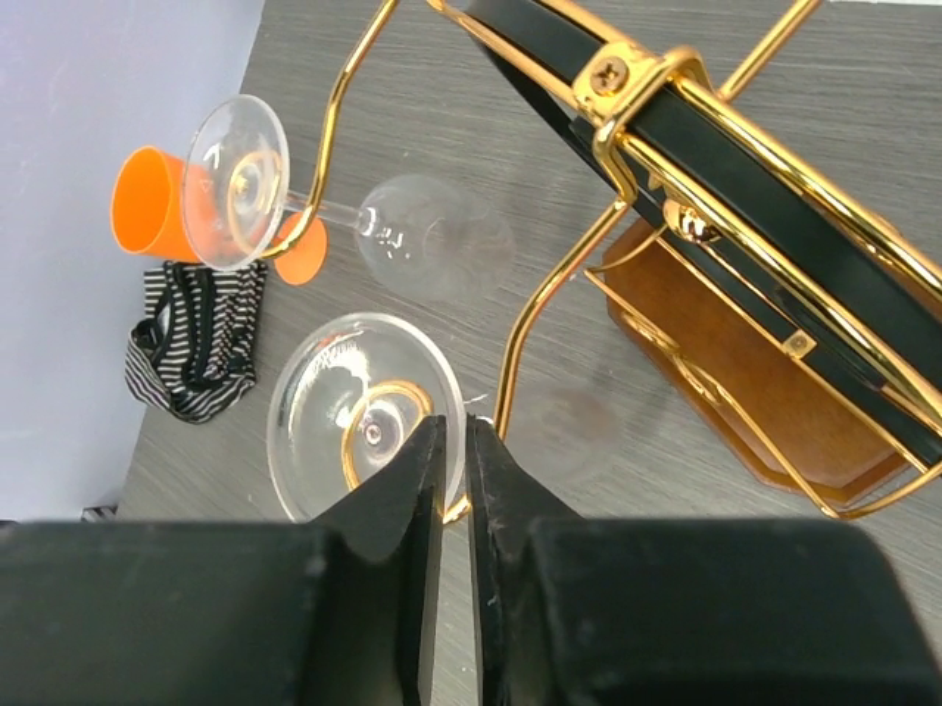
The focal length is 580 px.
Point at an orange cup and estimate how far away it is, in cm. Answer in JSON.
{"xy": [144, 199], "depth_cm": 47.2}
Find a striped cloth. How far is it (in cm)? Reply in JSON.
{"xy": [187, 364], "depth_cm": 64.1}
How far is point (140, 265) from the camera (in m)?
0.699
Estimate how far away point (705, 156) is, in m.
0.114
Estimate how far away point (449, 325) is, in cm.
48.3
